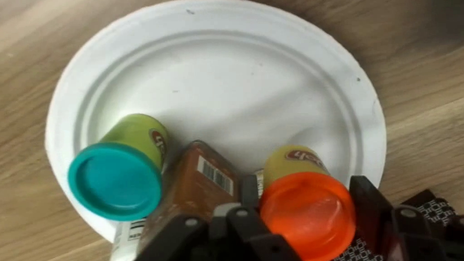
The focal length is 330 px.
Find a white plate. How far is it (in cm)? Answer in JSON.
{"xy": [217, 65], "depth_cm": 20.2}
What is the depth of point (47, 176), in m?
0.25
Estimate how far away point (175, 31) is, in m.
0.17
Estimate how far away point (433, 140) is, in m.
0.23
